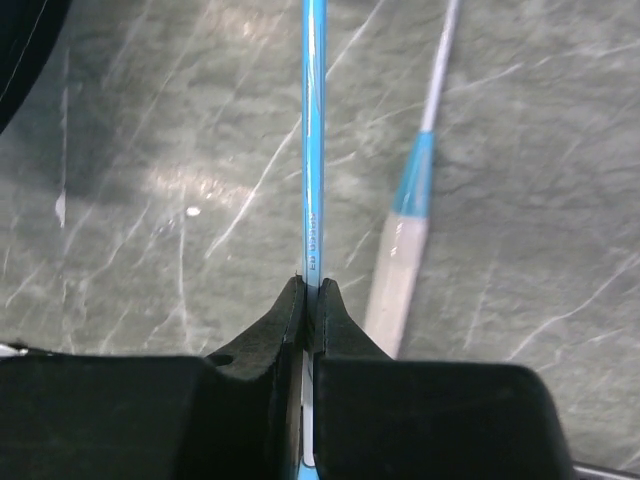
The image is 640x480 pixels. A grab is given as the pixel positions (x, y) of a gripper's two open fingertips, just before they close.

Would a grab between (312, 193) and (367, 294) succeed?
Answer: No

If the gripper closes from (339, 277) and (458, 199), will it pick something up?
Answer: Yes

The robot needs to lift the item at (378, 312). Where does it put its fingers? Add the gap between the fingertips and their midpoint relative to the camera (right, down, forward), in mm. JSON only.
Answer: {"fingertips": [[366, 219], [437, 229]], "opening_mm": 46, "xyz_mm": [47, -8, 247]}

